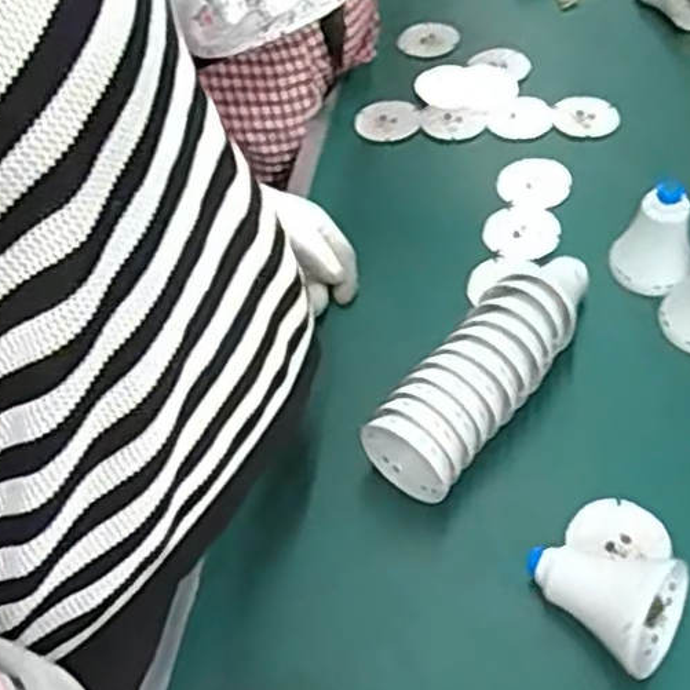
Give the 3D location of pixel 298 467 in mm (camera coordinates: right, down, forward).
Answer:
(-31, 83, 596)

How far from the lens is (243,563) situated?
1.854ft

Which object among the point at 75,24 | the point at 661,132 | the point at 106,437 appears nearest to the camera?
the point at 75,24

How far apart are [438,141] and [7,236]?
550 millimetres

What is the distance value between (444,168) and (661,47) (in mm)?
289

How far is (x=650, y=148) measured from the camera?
2.451ft

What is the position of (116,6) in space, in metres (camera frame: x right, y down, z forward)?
(-0.080, -0.119, 0.302)

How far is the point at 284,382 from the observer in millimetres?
490

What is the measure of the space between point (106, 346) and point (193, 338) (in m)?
0.057

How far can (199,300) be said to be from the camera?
0.399 m

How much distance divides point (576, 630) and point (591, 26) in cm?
64.0

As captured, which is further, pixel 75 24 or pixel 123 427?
pixel 123 427

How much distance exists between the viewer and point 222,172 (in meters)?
0.407

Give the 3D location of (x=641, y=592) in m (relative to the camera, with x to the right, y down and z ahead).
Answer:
(0.160, 0.134, 0.463)

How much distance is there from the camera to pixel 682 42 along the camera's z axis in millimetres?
848

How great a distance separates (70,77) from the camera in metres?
0.285

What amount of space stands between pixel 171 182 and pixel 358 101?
501mm

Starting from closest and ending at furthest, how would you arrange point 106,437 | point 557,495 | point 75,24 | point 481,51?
1. point 75,24
2. point 106,437
3. point 557,495
4. point 481,51

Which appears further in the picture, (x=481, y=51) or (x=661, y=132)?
(x=481, y=51)

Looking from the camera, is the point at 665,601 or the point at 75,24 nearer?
the point at 75,24

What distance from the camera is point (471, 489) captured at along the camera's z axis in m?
0.576

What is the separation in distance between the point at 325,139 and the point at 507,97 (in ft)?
0.596

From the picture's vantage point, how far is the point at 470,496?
57.3cm
